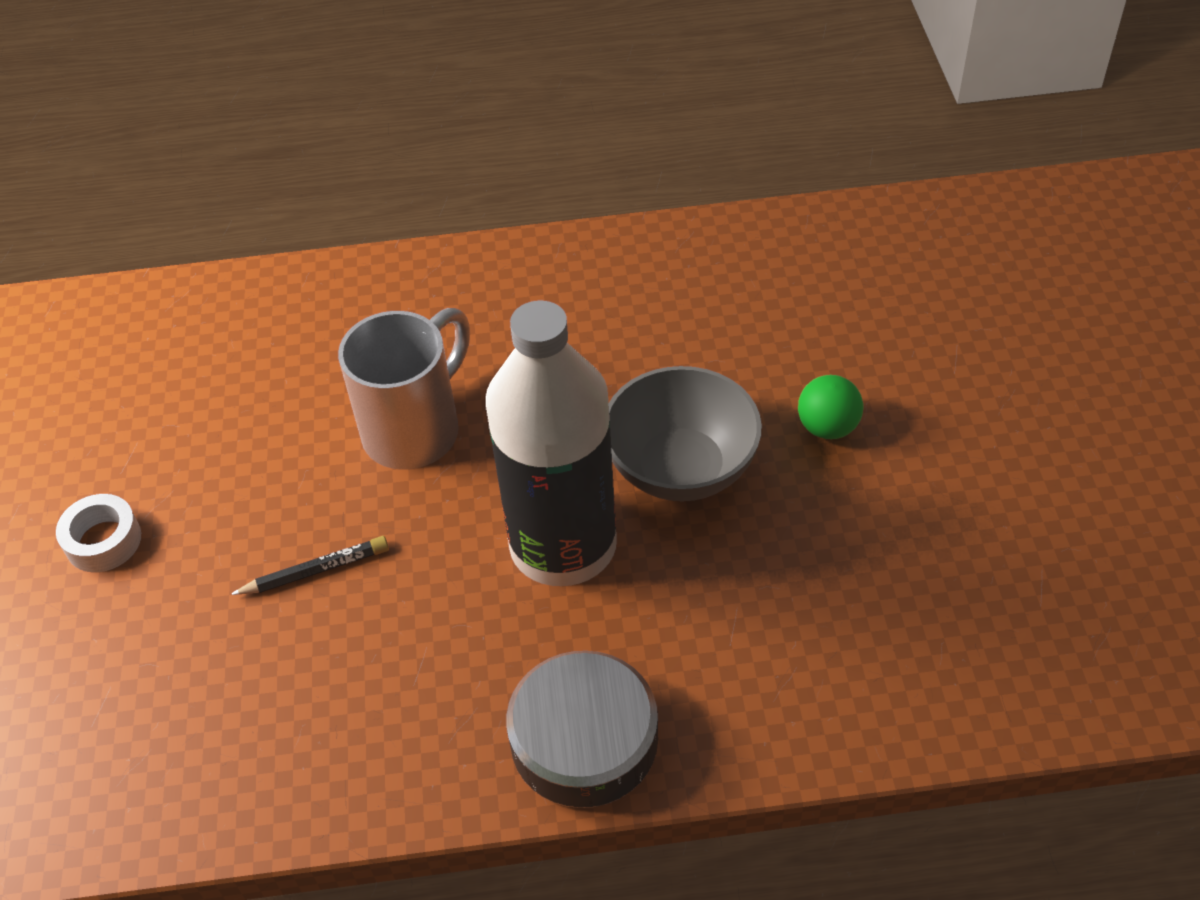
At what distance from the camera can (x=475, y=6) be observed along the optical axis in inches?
95.51

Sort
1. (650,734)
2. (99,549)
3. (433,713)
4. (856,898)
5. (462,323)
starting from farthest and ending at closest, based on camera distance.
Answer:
(856,898) > (462,323) > (99,549) > (433,713) > (650,734)

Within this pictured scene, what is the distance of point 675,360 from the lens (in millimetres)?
1005

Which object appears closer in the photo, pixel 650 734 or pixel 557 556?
pixel 650 734

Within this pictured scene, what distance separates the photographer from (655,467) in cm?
94.1

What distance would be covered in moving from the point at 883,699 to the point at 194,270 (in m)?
0.607

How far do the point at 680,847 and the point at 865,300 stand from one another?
69.3 centimetres

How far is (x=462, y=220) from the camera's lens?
209.1cm

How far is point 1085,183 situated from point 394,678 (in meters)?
0.654

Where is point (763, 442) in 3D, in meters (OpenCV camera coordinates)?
(0.110, -0.005, 0.955)

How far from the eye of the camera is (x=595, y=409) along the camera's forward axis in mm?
787

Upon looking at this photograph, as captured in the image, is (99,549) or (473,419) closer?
(99,549)

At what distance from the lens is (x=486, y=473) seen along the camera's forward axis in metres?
0.949

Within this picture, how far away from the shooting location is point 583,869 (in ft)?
4.812

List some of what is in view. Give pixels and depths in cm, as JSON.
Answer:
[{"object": "bottle", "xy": [552, 452], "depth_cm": 78.6}, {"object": "mug", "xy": [412, 406], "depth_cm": 90.7}]

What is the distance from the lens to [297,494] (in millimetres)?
945

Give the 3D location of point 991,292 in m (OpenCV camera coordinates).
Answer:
(0.284, -0.114, 1.033)

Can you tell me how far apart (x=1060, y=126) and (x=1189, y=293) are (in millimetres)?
1234
